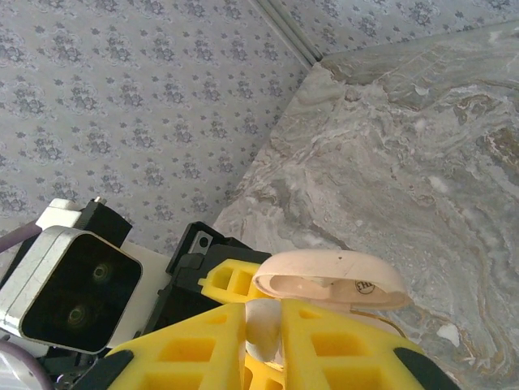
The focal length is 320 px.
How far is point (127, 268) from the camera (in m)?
0.154
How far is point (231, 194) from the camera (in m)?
0.795
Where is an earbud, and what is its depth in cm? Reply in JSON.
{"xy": [263, 324], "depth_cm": 8.7}
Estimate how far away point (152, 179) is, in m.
0.689
